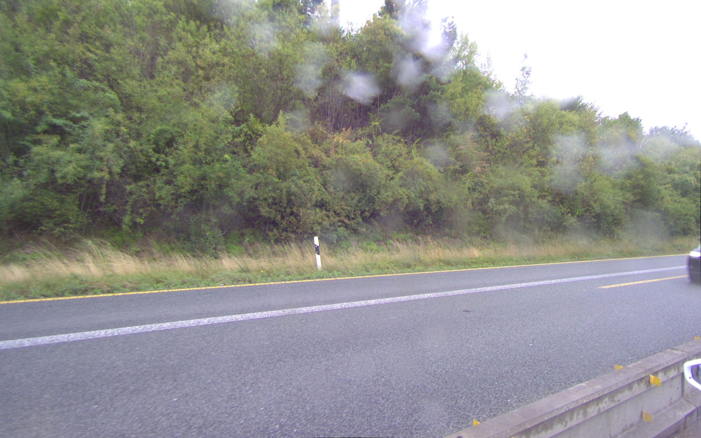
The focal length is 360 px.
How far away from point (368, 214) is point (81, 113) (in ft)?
33.1

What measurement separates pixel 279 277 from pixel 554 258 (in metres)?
11.5

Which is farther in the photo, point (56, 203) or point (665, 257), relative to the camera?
point (665, 257)

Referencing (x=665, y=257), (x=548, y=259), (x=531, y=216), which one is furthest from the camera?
(x=531, y=216)

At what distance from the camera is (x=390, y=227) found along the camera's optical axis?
50.6 ft

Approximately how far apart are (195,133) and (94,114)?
310 centimetres

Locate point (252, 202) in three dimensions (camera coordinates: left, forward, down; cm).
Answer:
(341, 1219, -63)

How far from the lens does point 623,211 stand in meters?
27.4

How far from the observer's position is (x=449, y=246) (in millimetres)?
15018

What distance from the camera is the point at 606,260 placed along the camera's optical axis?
14.5 m

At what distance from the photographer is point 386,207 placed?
16.6 metres

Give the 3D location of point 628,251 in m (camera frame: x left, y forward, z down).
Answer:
(-14.80, 19.36, 1.53)

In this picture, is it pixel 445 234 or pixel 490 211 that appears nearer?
pixel 445 234

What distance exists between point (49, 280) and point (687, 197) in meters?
44.2

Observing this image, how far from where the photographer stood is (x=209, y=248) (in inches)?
406

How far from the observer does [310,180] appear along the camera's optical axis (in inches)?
535

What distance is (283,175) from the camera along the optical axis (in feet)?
43.5

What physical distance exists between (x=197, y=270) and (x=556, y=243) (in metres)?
16.6

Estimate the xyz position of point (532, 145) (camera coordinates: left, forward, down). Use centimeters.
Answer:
(-1288, 2583, -528)

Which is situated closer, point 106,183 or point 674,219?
point 106,183

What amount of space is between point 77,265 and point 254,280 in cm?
408

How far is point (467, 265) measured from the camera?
11.8 m

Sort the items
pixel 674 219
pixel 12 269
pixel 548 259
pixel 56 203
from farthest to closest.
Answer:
pixel 674 219, pixel 548 259, pixel 56 203, pixel 12 269
